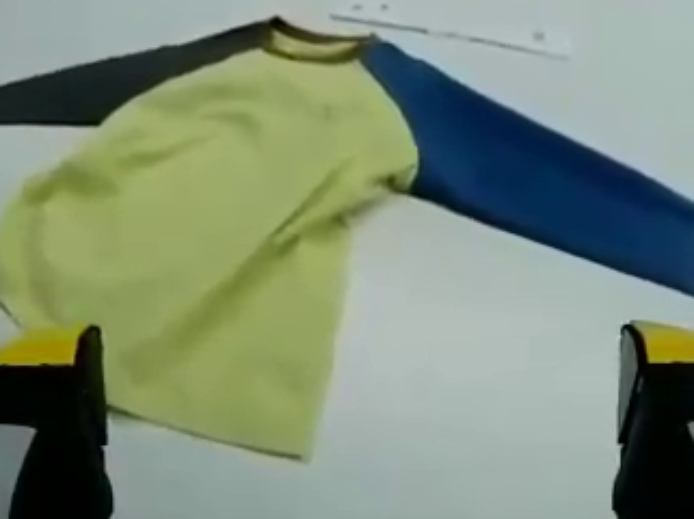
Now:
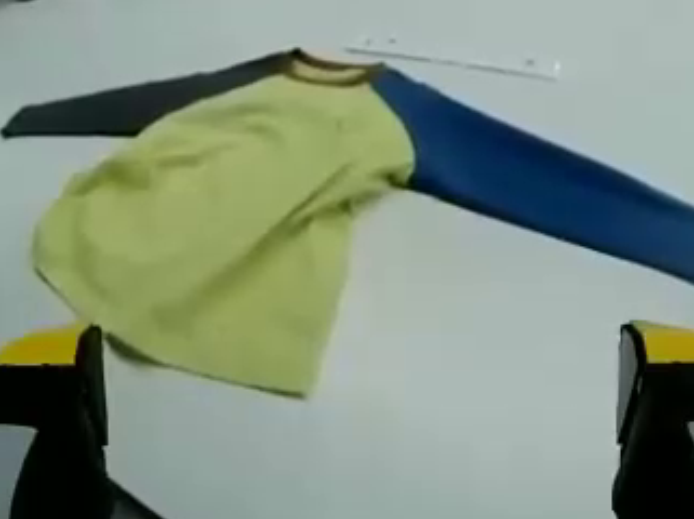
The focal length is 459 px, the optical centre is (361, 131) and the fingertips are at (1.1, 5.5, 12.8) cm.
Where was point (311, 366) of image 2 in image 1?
[308, 423]
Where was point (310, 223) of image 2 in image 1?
[299, 241]
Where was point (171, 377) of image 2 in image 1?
[153, 433]
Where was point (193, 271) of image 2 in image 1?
[169, 300]
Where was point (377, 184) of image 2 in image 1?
[375, 190]
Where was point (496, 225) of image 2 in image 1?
[507, 240]
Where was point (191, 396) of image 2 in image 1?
[177, 455]
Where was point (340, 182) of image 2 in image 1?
[333, 188]
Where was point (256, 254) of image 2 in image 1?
[239, 279]
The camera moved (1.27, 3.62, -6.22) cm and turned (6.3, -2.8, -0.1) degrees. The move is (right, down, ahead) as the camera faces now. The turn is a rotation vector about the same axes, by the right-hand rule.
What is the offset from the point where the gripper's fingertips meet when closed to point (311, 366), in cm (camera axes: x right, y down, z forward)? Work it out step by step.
In image 1: (308, 423)
Lens distortion: too large to triangulate
Depth: about 27.0 cm
Right of the camera: about -3.3 cm
Down from the camera: about 15.4 cm
Offset = (right, down, depth) - fingertips = (-3.3, 15.4, 27.0) - (1.1, 5.5, 12.8) = (-4.4, 9.9, 14.2) cm
Between the fingers? no
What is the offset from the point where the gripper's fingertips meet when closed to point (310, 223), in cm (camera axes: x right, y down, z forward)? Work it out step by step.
In image 1: (299, 241)
Lens distortion: small
With the camera's turn undone = (299, 241) rotated by (-6.3, 2.8, 0.1) degrees = (320, 295)
Shift in y = 295 - 223 = 72 px
Pixels from centre = 295 - 131 = 164 px
Depth = (focal length * move down - pixels from centre * move ahead) / shift = (459 * 3.62 - 164 * (-6.22)) / 72 = (1661.58 - (-1020.08)) / 72 = 2681.66 / 72 = 37.2 cm
Right of the camera: about -4.2 cm
Down from the camera: about 7.6 cm
Offset = (right, down, depth) - fingertips = (-4.2, 7.6, 37.2) - (1.1, 5.5, 12.8) = (-5.3, 2.1, 24.4) cm
Between the fingers? no
